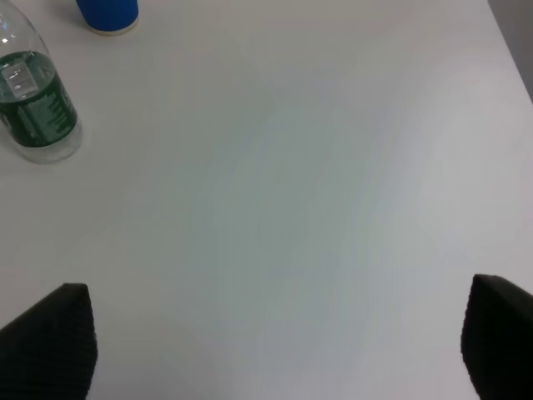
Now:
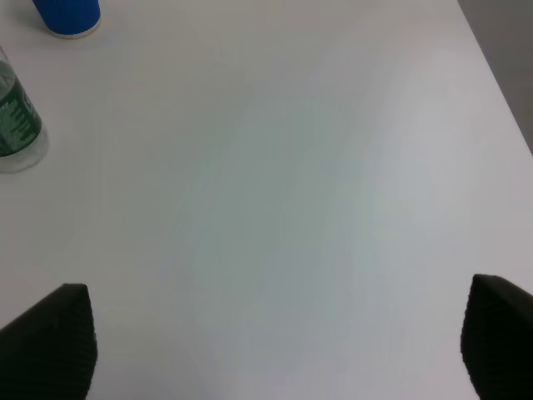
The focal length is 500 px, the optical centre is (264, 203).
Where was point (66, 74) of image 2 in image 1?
[103, 70]
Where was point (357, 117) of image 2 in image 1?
[387, 123]
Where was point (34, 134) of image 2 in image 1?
[70, 127]
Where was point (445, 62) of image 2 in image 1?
[479, 71]
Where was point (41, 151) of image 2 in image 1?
[75, 143]
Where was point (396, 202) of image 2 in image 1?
[421, 210]
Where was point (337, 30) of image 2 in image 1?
[371, 36]
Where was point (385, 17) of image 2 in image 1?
[420, 25]
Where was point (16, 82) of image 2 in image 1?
[55, 76]
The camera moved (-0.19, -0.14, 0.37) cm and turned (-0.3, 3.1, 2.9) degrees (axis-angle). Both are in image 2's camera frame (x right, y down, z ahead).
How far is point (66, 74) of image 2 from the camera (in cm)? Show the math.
Match in image 1: (103, 70)
Lens distortion: small
With the camera's turn undone = (103, 70) rotated by (0.3, -3.1, -2.9) degrees = (66, 74)
Disparity in x = 66 - 66 = 0 px, too small to triangulate
Estimated depth ~ 48.4 cm
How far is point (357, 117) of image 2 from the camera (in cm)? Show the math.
Match in image 1: (387, 123)
Lens distortion: small
With the camera's turn undone = (387, 123) rotated by (0.3, -3.1, -2.9) degrees = (355, 116)
Disparity in x = 355 - 357 = -2 px, too small to triangulate
Estimated depth ~ 45.5 cm
